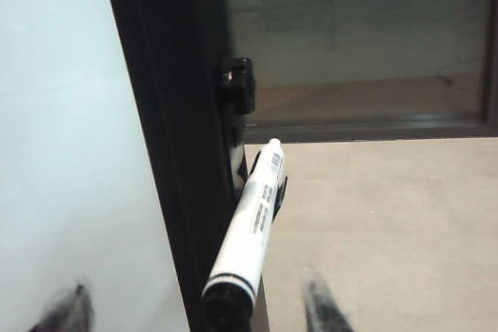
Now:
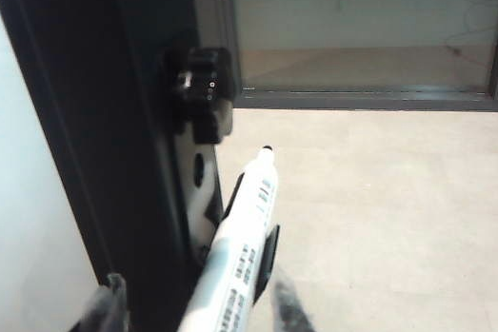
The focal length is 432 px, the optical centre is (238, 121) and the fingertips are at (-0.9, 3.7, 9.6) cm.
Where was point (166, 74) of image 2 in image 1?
[216, 74]
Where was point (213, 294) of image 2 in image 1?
[249, 204]
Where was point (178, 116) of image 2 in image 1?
[224, 98]
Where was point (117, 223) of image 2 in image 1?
[188, 168]
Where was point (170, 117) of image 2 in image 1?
[220, 98]
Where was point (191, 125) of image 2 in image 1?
[232, 103]
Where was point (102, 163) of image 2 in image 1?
[181, 128]
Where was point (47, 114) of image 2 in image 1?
[146, 96]
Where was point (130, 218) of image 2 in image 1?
[196, 164]
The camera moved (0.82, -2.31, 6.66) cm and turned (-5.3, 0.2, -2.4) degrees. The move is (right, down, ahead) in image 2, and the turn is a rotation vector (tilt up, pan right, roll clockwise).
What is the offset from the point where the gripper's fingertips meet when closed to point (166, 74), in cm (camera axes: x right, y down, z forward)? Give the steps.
In image 1: (216, 74)
Lens distortion: small
With the camera's turn undone = (216, 74) rotated by (5.3, -0.2, 2.4) degrees = (217, 32)
Disparity in x = 217 − 166 = 51 px
Pixels from centre = 217 − 238 = -21 px
Depth = (focal length × move right − pixels from centre × move ahead) / disparity = (432 × 0.82 − (-21) × 6.66) / 51 = (354.24 − (-139.86)) / 51 = 494.1 / 51 = 9.7 cm
Right of the camera = (x − centre x) × depth / focal length = (166 − 238) × 9.7 / 432 = -1.6 cm
Down from the camera = (y − centre y) × depth / focal length = (74 − 121) × 9.7 / 432 = -1.1 cm
Offset = (right, down, depth) − fingertips = (-1.6, -1.1, 9.7) − (-0.9, 3.7, 9.6) = (-0.7, -4.8, 0.1) cm
Between the fingers? no
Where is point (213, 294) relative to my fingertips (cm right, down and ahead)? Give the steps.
In image 1: (249, 204)
Lens distortion: small
With the camera's turn undone = (249, 204) rotated by (5.3, -0.2, 2.4) degrees = (245, 164)
Disparity in y = 164 − 294 = -130 px
Pixels from centre = 164 − 121 = 43 px
Depth = (focal length × move down − pixels from centre × move ahead) / disparity = (432 × (-2.31) − 43 × 6.66) / (-130) = (-997.92 − 286.38) / (-130) = -1284.3 / (-130) = 9.9 cm
Right of the camera = (x − centre x) × depth / focal length = (213 − 238) × 9.9 / 432 = -0.6 cm
Down from the camera = (y − centre y) × depth / focal length = (294 − 121) × 9.9 / 432 = 4.0 cm
Offset = (right, down, depth) − fingertips = (-0.6, 4.0, 9.9) − (-0.9, 3.7, 9.6) = (0.3, 0.3, 0.3) cm
Between the fingers? yes
